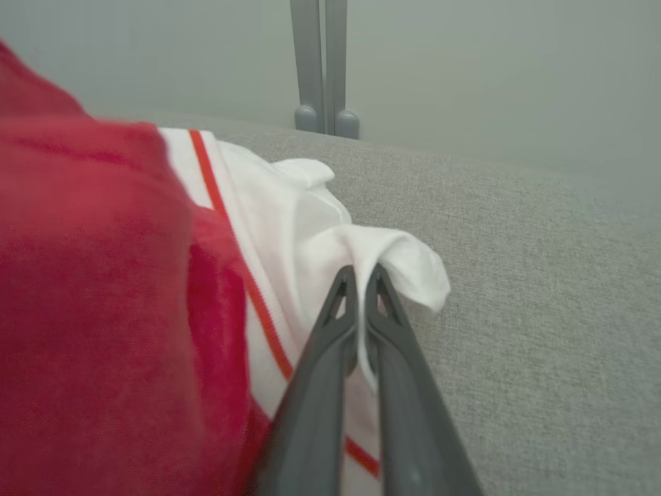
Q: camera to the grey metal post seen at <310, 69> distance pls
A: roughly 515 mm
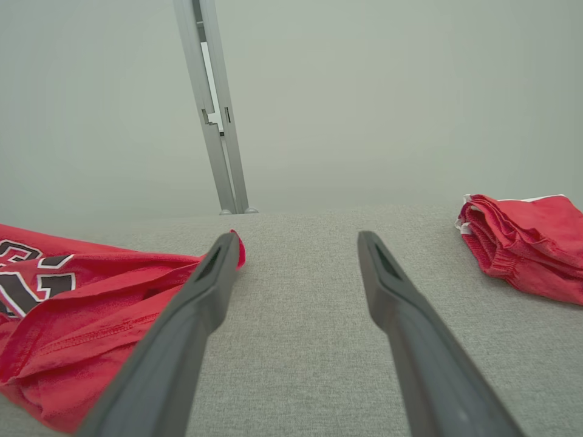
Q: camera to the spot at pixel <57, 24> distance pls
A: roughly 618 mm
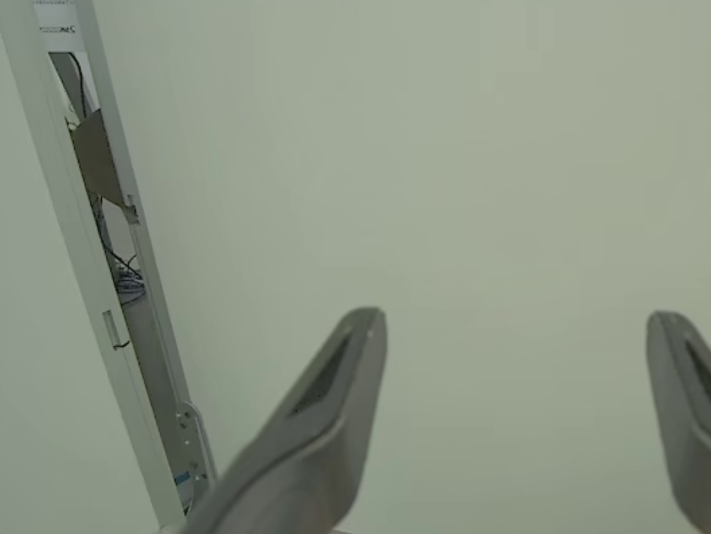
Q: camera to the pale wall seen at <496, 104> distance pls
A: roughly 556 mm
